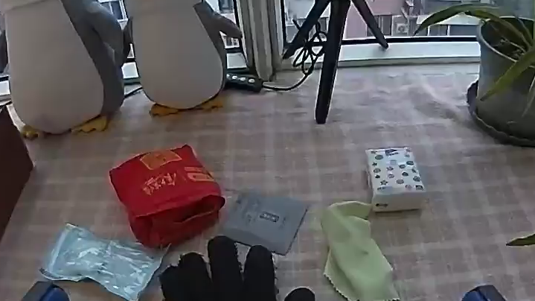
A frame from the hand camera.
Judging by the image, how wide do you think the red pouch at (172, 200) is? 9.7 centimetres.
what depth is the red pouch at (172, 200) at 45.1 centimetres.
